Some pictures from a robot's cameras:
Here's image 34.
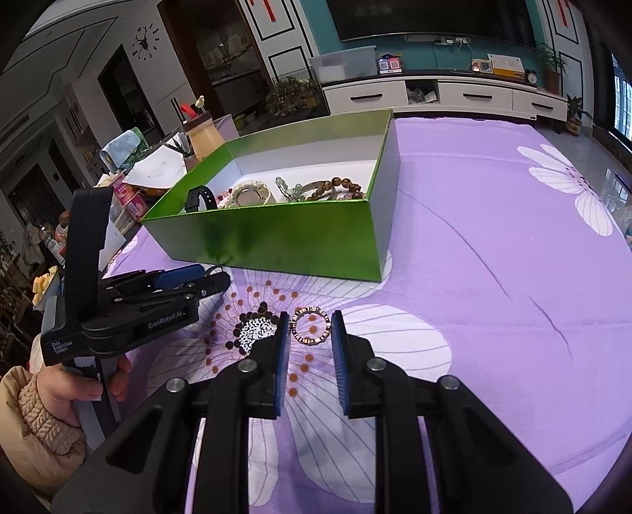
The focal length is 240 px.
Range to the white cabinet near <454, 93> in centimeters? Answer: 120
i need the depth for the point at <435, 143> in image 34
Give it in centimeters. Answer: 31
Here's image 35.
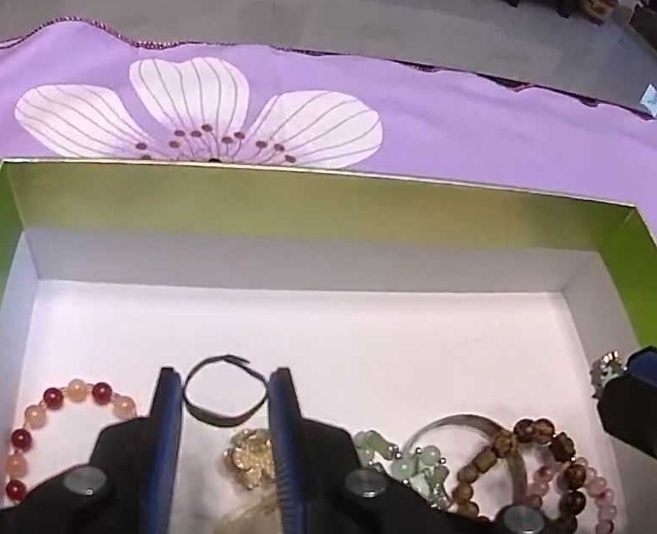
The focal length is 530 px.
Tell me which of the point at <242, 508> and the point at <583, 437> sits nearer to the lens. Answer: point at <242, 508>
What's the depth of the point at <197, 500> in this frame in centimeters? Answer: 17
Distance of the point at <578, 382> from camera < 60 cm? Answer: Yep
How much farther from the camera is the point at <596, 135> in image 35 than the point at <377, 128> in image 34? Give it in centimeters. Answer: 14
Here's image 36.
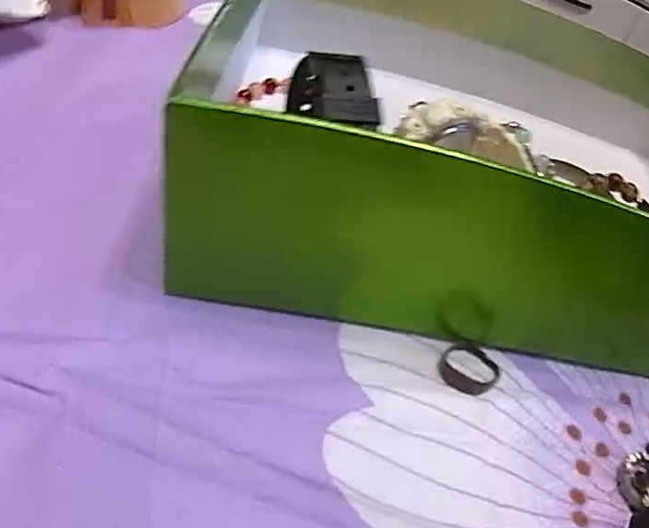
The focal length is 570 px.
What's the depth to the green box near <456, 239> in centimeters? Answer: 16
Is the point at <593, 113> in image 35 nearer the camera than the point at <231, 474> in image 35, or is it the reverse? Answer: point at <231, 474> in image 35
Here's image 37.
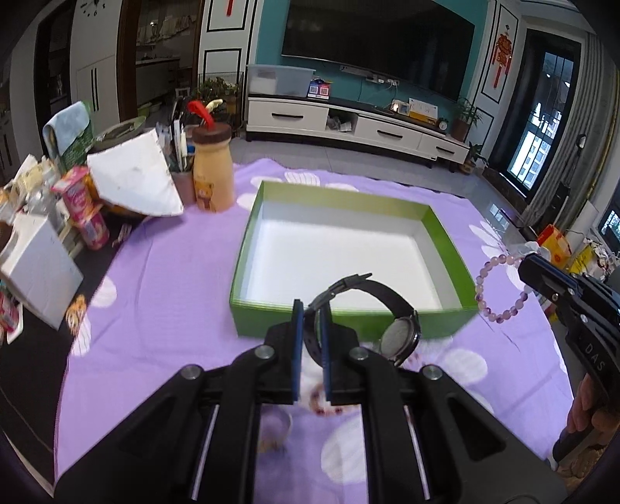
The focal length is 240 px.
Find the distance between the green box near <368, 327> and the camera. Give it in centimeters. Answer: 22
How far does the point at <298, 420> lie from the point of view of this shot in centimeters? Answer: 18
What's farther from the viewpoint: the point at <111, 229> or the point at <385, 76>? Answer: point at <385, 76>
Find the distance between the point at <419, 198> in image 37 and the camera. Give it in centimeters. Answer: 53
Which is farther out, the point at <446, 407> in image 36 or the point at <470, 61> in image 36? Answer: point at <470, 61> in image 36
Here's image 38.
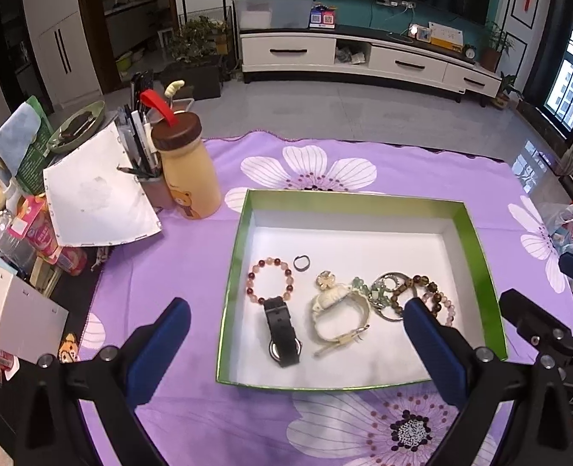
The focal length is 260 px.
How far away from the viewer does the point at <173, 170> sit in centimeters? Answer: 29
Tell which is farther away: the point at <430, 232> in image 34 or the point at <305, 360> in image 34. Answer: point at <430, 232> in image 34
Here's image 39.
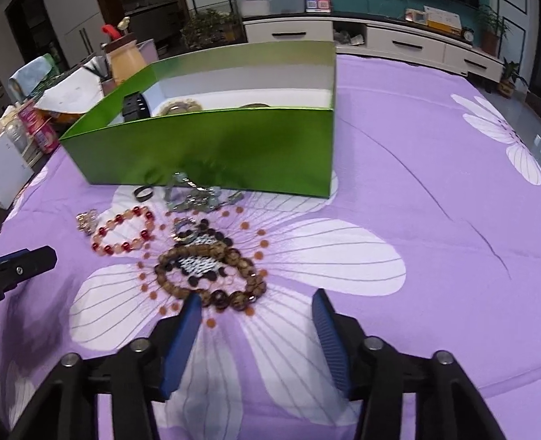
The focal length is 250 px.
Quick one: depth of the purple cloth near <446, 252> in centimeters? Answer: 15
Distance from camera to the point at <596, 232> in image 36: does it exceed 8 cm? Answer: Yep
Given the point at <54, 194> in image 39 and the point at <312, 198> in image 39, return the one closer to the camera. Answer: point at <312, 198> in image 39
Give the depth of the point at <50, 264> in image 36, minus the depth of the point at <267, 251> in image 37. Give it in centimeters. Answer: -15
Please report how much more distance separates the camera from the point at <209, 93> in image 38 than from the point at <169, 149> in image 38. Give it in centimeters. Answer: 120
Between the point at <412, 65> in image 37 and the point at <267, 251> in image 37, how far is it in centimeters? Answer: 220
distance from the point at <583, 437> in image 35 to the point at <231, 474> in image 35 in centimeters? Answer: 17
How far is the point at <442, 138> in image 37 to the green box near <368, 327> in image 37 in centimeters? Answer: 219
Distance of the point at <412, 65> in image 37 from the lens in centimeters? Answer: 150
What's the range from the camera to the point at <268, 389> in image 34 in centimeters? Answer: 7
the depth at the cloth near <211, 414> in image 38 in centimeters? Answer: 22
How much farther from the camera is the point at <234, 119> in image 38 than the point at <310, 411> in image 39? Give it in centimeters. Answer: 123
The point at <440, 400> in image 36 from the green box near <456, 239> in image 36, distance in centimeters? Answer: 5
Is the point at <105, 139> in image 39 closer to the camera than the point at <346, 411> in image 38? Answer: Yep
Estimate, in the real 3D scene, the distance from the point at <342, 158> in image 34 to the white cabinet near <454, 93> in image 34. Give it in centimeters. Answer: 164
